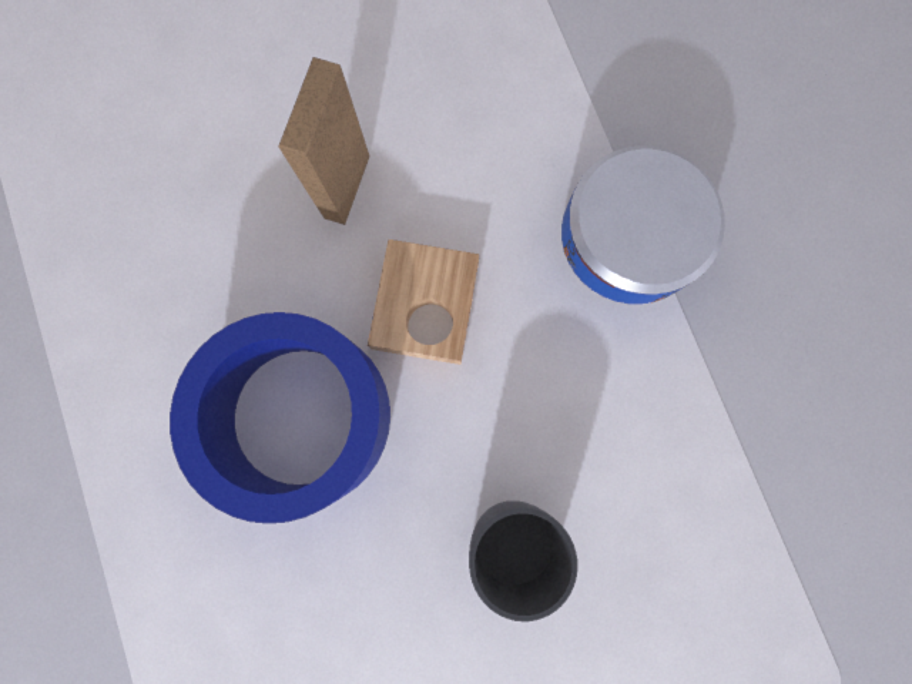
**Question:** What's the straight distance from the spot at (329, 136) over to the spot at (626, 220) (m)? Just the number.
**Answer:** 0.160

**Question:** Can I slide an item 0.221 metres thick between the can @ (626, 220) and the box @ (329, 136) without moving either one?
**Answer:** nope

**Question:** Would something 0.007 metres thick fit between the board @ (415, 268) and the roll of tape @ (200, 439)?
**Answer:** nope

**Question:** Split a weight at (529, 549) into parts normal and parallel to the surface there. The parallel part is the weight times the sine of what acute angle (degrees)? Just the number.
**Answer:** 0

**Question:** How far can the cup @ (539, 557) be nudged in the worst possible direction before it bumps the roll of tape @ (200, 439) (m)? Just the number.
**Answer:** 0.063

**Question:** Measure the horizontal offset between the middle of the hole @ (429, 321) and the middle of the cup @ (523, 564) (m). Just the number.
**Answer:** 0.131

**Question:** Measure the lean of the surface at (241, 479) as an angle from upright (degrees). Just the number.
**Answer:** 1

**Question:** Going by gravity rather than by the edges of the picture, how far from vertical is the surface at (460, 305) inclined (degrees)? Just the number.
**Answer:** 89

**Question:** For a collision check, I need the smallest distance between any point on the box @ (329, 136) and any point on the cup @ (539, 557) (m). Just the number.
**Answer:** 0.184

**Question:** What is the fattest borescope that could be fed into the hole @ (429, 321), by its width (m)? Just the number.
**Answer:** 0.027

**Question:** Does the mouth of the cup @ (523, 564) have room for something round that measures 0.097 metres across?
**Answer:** nope

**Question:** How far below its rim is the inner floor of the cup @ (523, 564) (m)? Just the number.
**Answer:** 0.045

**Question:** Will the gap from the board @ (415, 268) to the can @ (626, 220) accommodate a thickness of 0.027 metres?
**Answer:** yep

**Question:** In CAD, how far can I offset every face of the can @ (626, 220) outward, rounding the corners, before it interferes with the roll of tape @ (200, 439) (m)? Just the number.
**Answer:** 0.128

